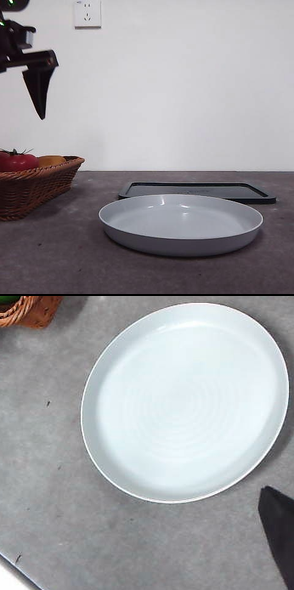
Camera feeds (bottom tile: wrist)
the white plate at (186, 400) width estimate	0.19 m
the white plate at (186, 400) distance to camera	0.34 m
